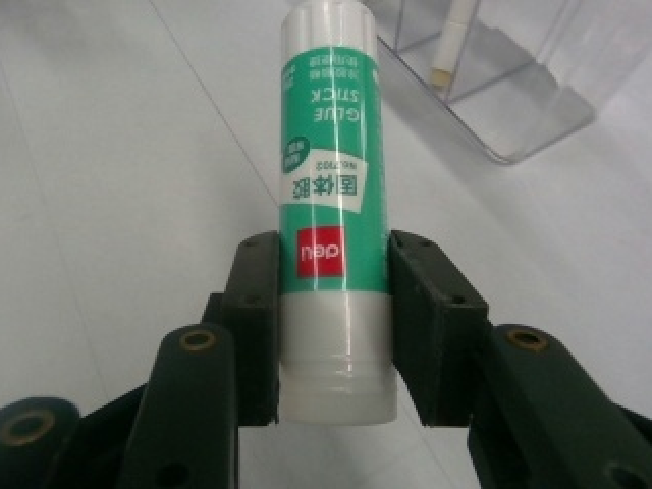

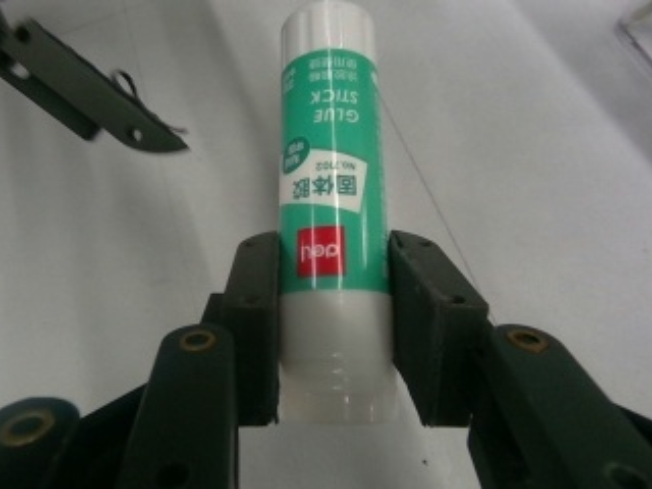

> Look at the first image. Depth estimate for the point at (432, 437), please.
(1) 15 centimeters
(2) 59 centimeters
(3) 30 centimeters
1
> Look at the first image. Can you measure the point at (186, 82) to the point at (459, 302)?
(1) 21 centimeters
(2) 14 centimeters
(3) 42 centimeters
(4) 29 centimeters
1
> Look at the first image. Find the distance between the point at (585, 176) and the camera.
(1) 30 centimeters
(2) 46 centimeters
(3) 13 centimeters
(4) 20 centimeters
4
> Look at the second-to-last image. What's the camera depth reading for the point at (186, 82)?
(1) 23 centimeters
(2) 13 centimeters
1
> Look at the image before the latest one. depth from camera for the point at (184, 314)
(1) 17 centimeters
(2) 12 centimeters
1
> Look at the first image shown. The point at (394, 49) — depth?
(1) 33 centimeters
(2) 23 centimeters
2
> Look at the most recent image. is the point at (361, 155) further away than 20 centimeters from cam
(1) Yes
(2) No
2
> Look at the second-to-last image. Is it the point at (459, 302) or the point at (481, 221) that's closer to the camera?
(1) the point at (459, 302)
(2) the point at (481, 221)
1
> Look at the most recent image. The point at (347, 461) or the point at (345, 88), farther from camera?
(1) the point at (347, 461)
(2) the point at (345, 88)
1
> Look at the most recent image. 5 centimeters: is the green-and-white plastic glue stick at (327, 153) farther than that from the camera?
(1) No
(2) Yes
2
